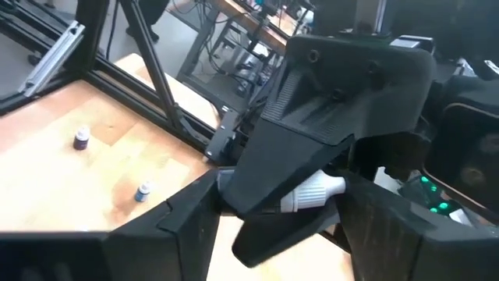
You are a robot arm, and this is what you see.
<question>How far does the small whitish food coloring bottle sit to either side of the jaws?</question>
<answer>Just about 0.012 metres to the right.</answer>
